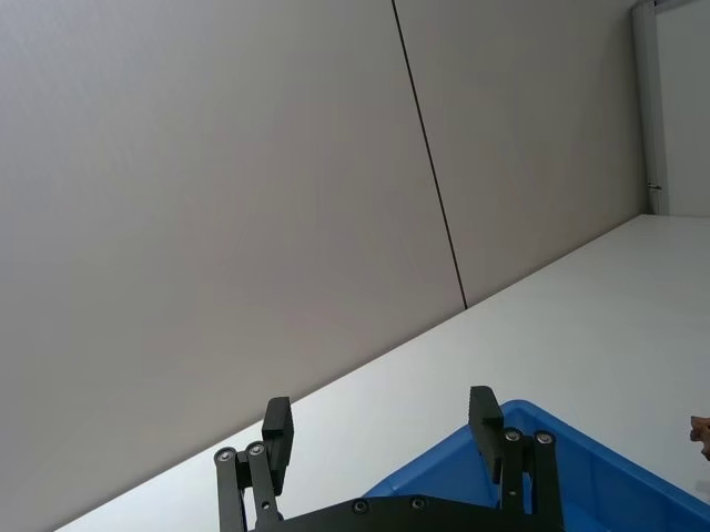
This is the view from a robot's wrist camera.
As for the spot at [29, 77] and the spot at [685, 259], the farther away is the spot at [685, 259].
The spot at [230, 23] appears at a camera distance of 45.0 cm.
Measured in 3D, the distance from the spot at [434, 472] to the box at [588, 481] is 10.2 cm.
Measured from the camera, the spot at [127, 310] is 43.2 cm away.
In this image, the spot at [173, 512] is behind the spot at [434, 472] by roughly 11.9 cm.
